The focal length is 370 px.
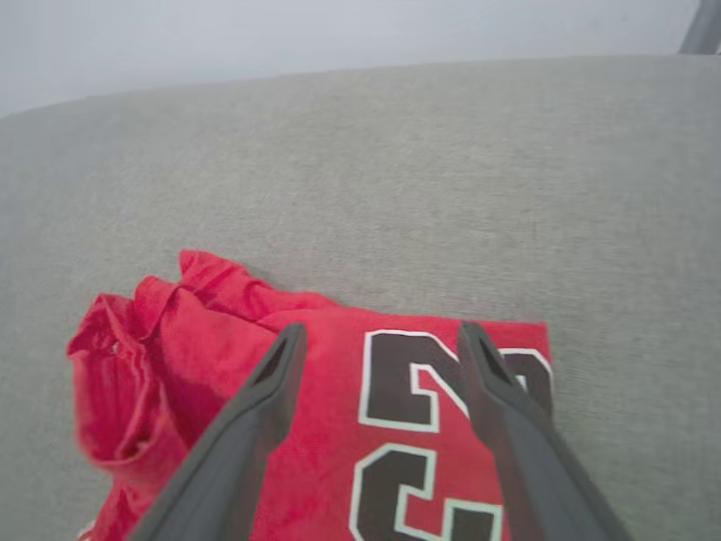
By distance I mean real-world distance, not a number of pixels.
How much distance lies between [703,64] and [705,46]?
0.667 feet

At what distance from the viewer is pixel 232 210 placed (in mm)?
273

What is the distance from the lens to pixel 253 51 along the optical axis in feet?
1.769

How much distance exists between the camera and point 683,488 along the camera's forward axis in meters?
0.139

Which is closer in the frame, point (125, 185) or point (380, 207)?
point (380, 207)

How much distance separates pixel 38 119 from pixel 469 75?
571 millimetres

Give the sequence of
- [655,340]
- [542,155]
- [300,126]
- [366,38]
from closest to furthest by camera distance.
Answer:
[655,340]
[542,155]
[300,126]
[366,38]

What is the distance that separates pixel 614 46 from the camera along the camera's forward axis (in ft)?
1.372

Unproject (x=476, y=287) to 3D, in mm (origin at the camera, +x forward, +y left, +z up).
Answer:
(199, -63, -9)

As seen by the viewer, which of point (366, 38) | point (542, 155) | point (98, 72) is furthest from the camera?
point (98, 72)

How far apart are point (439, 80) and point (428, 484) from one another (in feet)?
1.015

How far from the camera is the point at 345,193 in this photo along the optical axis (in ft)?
0.839

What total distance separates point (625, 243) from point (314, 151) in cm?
21.7

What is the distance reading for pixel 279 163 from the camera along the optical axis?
0.291 metres

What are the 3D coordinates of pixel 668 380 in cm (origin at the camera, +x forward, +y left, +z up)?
(15.8, -13.7, -4.9)

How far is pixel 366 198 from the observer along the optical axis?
0.249 m

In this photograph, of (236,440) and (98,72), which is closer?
(236,440)

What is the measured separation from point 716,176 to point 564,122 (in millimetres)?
97

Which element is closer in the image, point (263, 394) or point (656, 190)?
point (263, 394)

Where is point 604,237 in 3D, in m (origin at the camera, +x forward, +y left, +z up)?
(0.198, -0.135, 0.018)

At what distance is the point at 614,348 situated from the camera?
6.66 inches

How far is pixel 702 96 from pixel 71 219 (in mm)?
504

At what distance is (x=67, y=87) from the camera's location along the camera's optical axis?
676 mm
